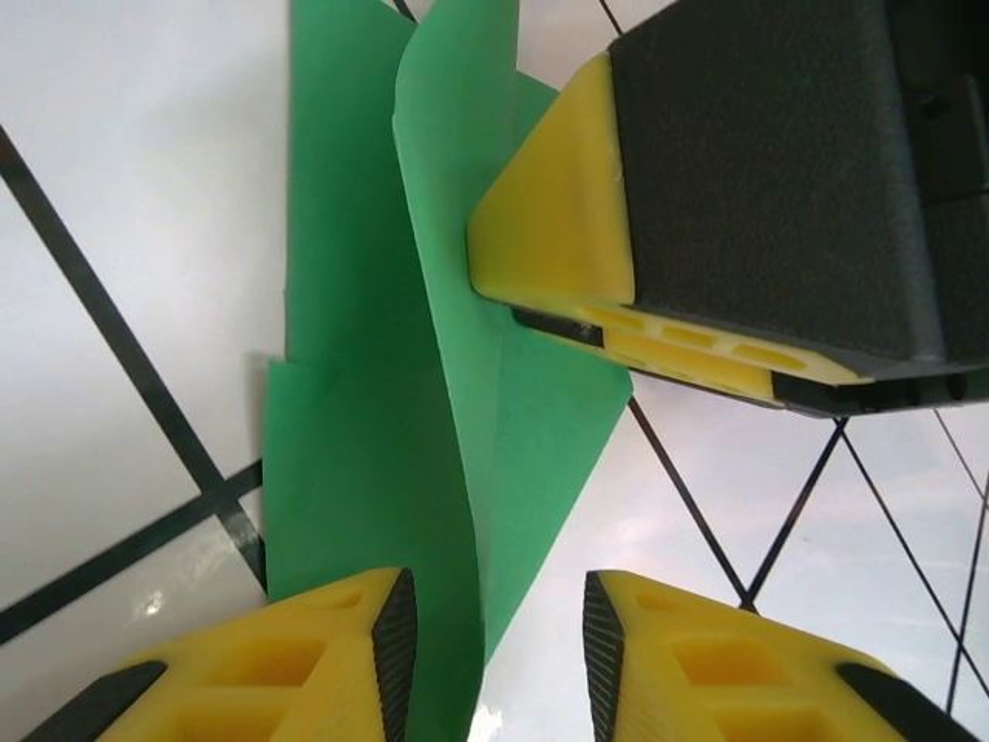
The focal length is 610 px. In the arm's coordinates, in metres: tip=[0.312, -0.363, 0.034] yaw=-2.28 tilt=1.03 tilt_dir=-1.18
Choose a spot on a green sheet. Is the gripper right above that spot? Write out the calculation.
Green sheet: at (427, 424)
Spot straight below the gripper: (422, 604)
Gap right in the image ≈ -0.001 m
Gap up in the image ≈ 0.035 m
Image right, in the arm's axes = (cos(yaw), sin(yaw)) = (cos(-2.28), sin(-2.28)) = (-0.651, -0.759)
Image up, in the arm's axes = (-sin(yaw), cos(yaw)) = (0.759, -0.651)
Move = gap right * image right + gap up * image up = -0.001 * (-0.651, -0.759) + 0.035 * (0.759, -0.651) = (0.027, -0.022) m
Goal = tip + move = (0.312, -0.363) + (0.027, -0.022) = (0.339, -0.385) m
Distance to move = sqrt(0.027^2 + (-0.022)^2) = 0.035 m
Lined up (within 0.02 m)? 0.035 >= 0.02, so no
